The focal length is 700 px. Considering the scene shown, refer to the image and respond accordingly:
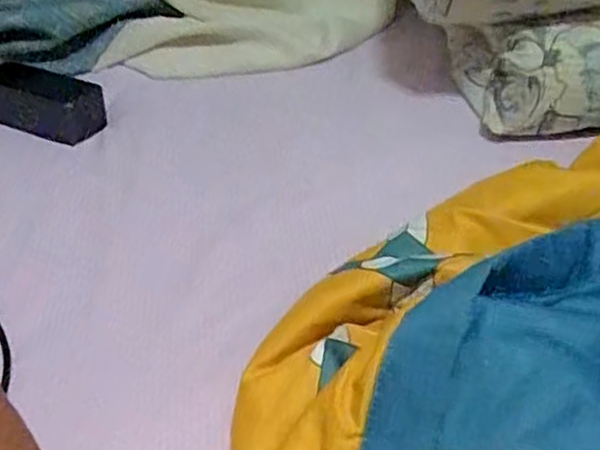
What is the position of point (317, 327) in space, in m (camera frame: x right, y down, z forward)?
(0.011, 0.065, 0.453)

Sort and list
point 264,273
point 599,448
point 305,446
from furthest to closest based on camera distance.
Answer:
point 264,273 → point 305,446 → point 599,448

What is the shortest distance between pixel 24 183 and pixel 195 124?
0.191 metres

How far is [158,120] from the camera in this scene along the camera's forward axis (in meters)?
0.733

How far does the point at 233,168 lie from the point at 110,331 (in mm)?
212

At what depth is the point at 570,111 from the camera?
1.978 ft

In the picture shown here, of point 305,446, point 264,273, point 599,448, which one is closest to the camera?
point 599,448

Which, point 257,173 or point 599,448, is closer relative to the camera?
point 599,448

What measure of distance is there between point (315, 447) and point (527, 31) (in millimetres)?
399

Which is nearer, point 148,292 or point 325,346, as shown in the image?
point 325,346

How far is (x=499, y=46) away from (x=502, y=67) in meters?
0.030

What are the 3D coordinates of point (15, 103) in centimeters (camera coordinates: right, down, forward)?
(-29.5, -12.6, 71.5)

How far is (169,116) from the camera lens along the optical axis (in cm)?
74.0

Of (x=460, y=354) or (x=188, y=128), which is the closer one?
(x=460, y=354)

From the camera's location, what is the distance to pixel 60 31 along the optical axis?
751 mm

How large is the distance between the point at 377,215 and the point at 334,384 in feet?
0.930

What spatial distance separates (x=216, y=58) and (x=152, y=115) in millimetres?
95

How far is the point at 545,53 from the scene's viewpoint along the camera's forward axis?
1.925 feet

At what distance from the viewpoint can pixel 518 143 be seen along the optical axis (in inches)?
24.59

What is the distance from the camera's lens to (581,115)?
0.603 metres

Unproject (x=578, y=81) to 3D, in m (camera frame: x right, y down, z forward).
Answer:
(0.232, -0.119, 0.588)

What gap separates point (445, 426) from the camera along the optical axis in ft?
1.213

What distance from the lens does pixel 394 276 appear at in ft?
1.484
